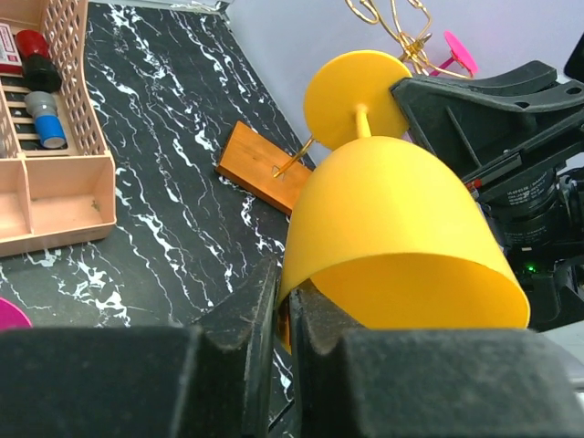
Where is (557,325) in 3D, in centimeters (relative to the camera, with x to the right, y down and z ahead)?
(23.9, 9.1, 31.1)

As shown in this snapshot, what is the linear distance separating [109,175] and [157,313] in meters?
0.174

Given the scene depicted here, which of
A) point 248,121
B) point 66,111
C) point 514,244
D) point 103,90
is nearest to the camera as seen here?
point 514,244

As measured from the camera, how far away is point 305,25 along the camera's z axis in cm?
72.6

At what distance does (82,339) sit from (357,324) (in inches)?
2.25

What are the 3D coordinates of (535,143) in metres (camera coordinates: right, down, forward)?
(0.159, -0.049, 0.225)

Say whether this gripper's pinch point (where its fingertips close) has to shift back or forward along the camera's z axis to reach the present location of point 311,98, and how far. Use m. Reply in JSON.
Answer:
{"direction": "forward", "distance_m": 0.085}

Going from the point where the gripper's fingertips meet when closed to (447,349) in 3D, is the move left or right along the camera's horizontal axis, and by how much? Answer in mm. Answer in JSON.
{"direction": "right", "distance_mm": 16}

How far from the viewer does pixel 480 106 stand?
0.718 ft

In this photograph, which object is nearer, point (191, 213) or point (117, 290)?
point (117, 290)

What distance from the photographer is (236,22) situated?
83.8cm

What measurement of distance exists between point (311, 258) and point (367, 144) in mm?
60

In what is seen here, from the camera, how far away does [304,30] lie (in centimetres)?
73.1

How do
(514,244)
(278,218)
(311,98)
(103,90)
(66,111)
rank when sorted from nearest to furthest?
(311,98) < (514,244) < (66,111) < (103,90) < (278,218)

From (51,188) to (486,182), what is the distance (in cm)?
42.9

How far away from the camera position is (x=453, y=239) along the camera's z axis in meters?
0.101

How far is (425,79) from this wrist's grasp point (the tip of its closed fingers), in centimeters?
15.2

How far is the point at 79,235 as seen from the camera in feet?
1.312

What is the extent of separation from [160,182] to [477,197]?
16.49 inches

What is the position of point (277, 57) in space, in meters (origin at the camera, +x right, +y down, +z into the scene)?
(-0.017, -0.365, 0.790)

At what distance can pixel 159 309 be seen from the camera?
0.441m

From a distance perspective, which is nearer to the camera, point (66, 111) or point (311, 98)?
point (311, 98)

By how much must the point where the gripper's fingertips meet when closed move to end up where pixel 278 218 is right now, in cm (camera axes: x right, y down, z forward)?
(-1.0, -2.4, 48.4)

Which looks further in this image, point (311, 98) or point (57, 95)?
point (57, 95)

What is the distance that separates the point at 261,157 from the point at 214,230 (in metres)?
0.176

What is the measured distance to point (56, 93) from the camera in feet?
1.524

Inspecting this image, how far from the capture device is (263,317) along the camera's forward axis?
8.5cm
